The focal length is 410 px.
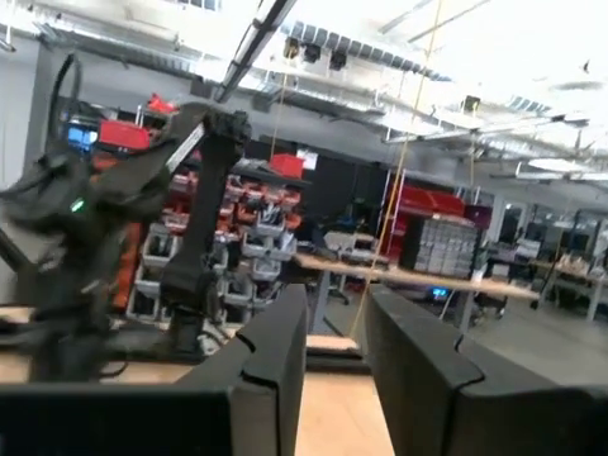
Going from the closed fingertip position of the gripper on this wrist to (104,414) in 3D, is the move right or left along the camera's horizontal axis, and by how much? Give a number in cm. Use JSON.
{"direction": "left", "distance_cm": 2.5}

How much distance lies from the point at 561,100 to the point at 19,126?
232.42 inches

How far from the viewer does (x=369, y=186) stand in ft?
15.809

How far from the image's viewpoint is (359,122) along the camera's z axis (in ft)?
16.830

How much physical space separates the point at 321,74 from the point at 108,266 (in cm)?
460.6

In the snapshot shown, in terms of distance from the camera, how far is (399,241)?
10.293 feet

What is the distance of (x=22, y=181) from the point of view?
0.359m

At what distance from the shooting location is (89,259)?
39.9cm

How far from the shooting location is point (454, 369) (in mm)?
63

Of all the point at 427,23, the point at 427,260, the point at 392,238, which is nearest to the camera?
the point at 427,260

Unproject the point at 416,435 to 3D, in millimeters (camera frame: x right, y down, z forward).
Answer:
(20, 37, 72)

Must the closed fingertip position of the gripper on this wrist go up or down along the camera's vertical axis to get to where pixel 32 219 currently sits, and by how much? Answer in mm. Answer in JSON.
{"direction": "up", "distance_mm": 26}

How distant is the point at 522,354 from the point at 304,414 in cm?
403.3

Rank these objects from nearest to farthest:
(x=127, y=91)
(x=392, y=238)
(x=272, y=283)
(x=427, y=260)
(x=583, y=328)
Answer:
(x=272, y=283), (x=427, y=260), (x=392, y=238), (x=127, y=91), (x=583, y=328)

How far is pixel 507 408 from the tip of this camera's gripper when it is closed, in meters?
0.064

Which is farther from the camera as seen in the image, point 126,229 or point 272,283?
point 272,283

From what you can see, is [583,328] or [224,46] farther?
[583,328]

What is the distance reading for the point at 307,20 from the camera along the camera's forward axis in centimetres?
386.3

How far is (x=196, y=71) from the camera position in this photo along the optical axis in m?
4.656

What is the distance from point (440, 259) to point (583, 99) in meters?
2.995

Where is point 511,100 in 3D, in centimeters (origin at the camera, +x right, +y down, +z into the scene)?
(232.5, -143.2, 463.7)

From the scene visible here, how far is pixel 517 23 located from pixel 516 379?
4.325 meters

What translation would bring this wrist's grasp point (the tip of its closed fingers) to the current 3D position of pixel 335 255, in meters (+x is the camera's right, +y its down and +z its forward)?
(0.189, 0.156, 2.529)

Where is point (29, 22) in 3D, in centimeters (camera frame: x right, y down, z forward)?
(-288.8, -216.6, 419.7)

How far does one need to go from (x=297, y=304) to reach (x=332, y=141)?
5.113m

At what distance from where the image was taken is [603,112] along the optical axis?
4.496 meters

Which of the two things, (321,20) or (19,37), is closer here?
(321,20)
